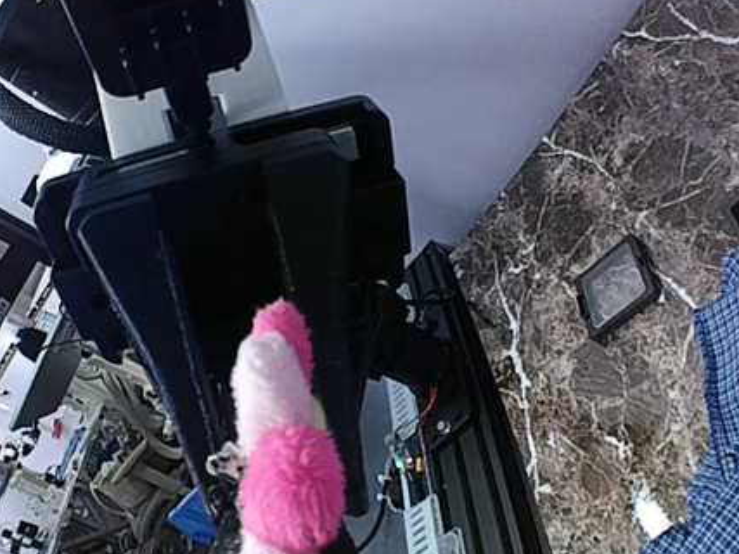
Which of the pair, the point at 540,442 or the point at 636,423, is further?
the point at 540,442

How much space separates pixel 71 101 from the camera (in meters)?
0.19

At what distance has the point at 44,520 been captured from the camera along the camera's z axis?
9.562 feet

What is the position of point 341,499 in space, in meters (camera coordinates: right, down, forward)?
(-0.003, 0.029, 0.074)

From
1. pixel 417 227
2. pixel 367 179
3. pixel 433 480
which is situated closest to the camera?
pixel 367 179

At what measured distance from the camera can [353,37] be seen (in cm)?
63.5

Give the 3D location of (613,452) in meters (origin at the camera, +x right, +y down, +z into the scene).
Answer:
(0.183, 0.130, 0.405)

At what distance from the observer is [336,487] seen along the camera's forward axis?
7.4 cm

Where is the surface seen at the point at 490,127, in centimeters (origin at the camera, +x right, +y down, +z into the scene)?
(15.2, -18.1, 70.7)

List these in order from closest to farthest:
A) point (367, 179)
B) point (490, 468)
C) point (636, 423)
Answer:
1. point (367, 179)
2. point (636, 423)
3. point (490, 468)

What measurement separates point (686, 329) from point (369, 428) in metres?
0.42

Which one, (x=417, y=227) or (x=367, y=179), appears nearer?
(x=367, y=179)

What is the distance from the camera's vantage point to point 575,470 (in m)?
0.43

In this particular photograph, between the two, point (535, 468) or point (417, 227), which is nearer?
point (535, 468)

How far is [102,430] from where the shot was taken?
2.98 meters

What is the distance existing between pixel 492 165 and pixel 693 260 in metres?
0.36

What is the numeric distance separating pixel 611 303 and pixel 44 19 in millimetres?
451

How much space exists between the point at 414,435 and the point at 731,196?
0.40 metres

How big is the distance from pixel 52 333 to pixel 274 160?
96.1 cm

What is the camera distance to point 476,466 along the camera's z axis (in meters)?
0.53

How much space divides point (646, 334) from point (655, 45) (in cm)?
32.4

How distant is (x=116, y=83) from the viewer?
116 millimetres

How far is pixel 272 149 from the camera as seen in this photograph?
14.1 cm
